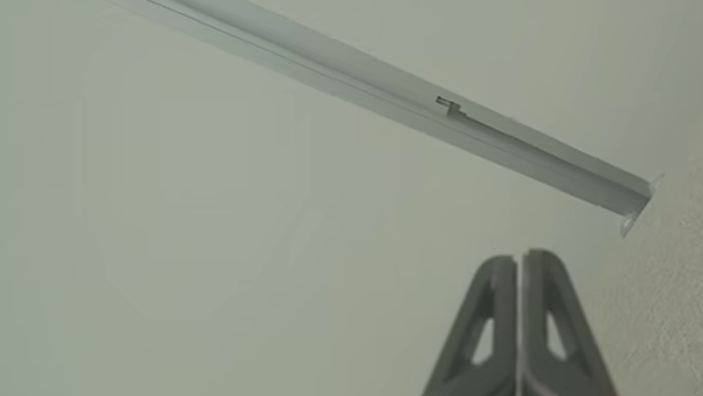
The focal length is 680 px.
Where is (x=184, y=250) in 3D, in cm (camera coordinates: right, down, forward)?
(-20.3, 6.5, 90.7)

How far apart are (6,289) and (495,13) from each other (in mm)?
734

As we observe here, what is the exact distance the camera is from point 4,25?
817 mm

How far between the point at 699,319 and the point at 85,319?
87.2cm

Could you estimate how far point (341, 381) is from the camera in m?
0.956

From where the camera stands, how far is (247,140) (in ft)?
2.688

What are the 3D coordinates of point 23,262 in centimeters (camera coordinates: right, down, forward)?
(-40.8, 8.2, 96.6)

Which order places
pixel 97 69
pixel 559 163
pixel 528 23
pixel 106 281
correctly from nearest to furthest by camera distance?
pixel 528 23 → pixel 559 163 → pixel 97 69 → pixel 106 281

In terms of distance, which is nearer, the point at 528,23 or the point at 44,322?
the point at 528,23

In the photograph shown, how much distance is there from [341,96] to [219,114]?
0.141 m

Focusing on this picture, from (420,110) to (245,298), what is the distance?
350 mm

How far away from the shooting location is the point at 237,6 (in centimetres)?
74.1

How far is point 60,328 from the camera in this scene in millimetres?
1007

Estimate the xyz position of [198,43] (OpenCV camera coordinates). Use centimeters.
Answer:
(-16.0, -16.6, 77.8)

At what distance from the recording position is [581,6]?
0.650 metres

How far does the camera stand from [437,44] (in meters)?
0.706

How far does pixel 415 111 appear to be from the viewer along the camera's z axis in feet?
2.487

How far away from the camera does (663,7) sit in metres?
0.631

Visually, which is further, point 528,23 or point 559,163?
point 559,163

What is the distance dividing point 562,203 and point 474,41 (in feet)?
0.720

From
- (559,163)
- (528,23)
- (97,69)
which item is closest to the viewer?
(528,23)

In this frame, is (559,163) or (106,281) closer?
(559,163)

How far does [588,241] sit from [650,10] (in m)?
0.286
